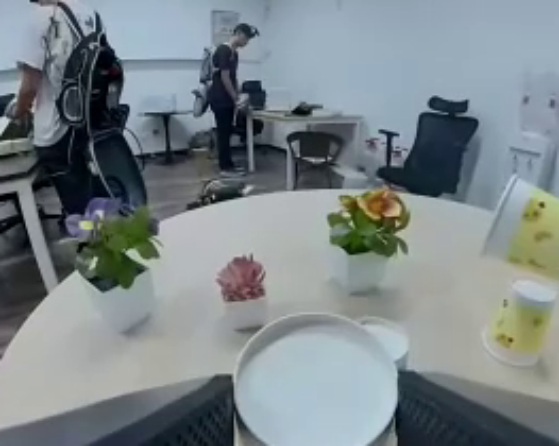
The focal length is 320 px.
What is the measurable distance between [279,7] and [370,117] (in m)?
2.579

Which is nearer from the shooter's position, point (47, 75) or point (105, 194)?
point (47, 75)

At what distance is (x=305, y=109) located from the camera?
326.8 cm

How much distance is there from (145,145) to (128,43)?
1410 millimetres

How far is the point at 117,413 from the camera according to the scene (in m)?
0.064

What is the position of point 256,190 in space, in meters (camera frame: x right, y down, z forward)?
(-0.239, -0.334, 3.239)

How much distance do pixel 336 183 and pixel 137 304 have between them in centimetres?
267.3

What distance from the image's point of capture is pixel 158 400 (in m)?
0.073

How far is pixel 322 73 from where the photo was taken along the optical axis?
3799 mm

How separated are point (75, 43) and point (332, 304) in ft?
4.880

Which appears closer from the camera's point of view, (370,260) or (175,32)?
(370,260)

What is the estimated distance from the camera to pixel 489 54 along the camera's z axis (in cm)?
208.0

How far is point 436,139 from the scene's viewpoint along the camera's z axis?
2341mm

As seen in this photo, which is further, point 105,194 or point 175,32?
point 175,32

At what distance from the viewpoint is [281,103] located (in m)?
3.449

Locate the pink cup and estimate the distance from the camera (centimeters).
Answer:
(319,417), 8.1 centimeters

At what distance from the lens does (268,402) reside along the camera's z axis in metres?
0.085

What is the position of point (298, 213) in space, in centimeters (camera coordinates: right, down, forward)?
(4.1, -2.1, 70.3)
